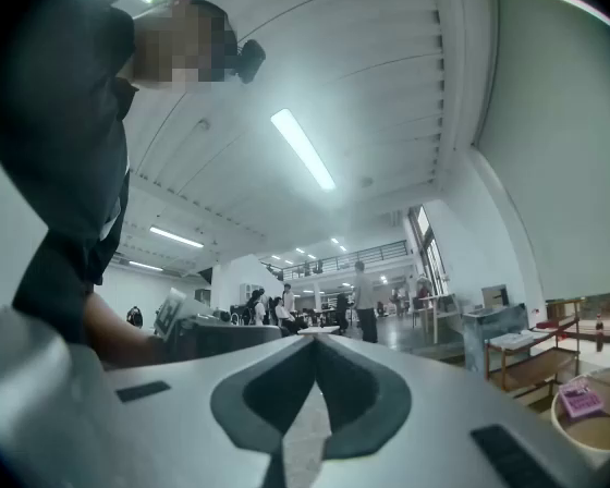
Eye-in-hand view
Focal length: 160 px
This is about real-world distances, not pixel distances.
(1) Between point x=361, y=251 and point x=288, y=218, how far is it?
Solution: approx. 2.36 metres
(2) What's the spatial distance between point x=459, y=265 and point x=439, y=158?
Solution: approx. 1.67 metres
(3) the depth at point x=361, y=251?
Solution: approx. 4.35 metres
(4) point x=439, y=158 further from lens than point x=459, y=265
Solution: no
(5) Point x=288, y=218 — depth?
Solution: approx. 3.02 metres
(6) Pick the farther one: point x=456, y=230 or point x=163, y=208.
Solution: point x=163, y=208
